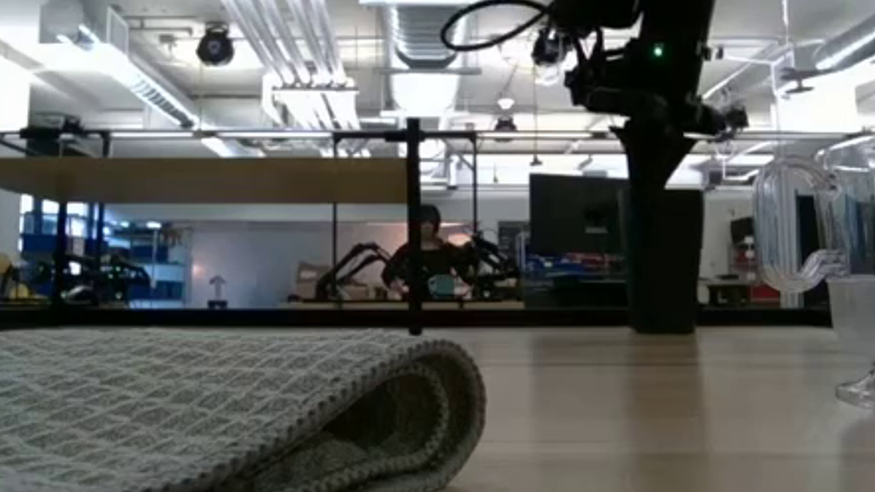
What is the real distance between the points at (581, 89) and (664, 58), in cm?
7.3
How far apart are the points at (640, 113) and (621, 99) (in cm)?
1.9
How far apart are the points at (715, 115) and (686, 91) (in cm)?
8.7
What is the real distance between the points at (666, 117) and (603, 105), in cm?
5.0
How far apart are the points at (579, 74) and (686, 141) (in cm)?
10.9
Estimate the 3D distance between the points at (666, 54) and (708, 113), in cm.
9.3
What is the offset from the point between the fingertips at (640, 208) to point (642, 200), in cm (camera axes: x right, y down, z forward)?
-0.2, -0.7, -1.0
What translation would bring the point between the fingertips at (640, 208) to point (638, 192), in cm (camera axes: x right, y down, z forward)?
-0.5, -1.4, -1.0
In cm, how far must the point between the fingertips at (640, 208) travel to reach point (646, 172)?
3.7
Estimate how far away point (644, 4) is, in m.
0.550
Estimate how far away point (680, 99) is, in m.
0.531
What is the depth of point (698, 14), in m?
0.527
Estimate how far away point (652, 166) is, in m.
0.555
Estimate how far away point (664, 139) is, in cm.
53.5
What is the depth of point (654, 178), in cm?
55.7
